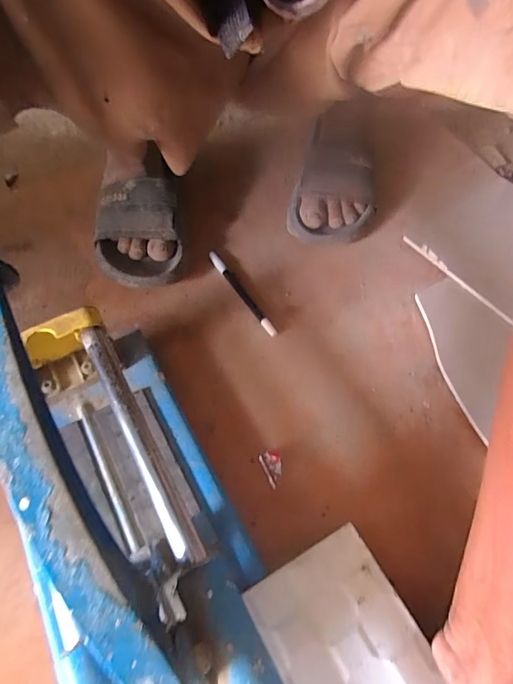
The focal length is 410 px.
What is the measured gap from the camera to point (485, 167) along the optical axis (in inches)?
24.56

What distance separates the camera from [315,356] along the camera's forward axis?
0.46 meters

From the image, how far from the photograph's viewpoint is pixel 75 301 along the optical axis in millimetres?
500

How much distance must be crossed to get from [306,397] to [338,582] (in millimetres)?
174

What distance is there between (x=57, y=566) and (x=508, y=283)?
1.967ft

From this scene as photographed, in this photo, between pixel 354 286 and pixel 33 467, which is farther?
pixel 354 286

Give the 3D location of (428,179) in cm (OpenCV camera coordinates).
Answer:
(26.5, -25.1, 62.7)

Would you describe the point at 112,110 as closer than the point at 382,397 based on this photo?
Yes

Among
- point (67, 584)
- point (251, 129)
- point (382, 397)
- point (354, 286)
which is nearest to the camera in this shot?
point (67, 584)

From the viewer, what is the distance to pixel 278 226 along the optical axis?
565 millimetres

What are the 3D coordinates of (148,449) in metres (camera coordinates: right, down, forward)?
(-0.084, 0.084, 0.319)

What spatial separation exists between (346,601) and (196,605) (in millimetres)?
129

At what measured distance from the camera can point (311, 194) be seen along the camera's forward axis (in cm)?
53.3

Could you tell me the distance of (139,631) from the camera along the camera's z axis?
201 mm

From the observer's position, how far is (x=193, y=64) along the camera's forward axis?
323 mm

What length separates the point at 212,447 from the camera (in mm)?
413

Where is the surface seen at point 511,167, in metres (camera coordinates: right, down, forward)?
(0.392, -0.268, 0.627)

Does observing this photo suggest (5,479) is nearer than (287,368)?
Yes

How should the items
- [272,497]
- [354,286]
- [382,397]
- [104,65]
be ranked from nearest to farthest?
[104,65] → [272,497] → [382,397] → [354,286]

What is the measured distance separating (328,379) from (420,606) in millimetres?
216

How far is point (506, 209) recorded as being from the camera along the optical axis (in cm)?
59.3

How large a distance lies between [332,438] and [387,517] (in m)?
0.09

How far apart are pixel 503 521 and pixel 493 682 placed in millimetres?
92
